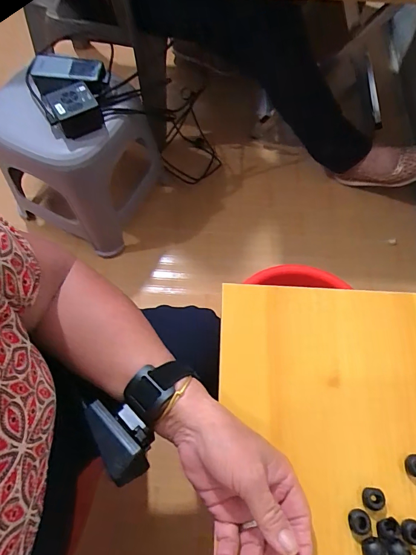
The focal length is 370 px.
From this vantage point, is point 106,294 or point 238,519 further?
point 106,294

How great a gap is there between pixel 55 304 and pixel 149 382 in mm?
109

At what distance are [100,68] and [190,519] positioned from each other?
0.829 meters

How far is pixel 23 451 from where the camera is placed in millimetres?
239

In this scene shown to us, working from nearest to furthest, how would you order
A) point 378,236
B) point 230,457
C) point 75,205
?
point 230,457 → point 75,205 → point 378,236

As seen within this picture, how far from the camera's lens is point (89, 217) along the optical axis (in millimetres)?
764

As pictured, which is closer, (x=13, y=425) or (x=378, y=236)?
(x=13, y=425)

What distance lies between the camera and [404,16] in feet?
3.533

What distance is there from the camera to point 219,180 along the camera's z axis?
97.5 centimetres

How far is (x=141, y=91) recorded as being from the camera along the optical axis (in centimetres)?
74.2

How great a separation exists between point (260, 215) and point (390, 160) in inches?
13.25

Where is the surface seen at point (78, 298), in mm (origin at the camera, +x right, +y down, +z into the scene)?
(-115, 19, 329)

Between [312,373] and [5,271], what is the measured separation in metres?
0.269

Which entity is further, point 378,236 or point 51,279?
point 378,236

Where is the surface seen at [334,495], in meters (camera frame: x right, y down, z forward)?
(0.109, 0.187, 0.318)

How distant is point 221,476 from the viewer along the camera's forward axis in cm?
26.2

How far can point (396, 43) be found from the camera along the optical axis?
4.000 feet

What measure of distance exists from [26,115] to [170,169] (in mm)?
368

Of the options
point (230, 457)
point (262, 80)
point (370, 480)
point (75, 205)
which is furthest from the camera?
point (262, 80)

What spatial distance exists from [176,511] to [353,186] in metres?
0.867

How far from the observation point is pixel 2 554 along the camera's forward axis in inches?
8.66

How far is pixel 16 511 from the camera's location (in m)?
0.231

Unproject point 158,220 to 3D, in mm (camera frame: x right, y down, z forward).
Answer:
(-121, -139, 910)
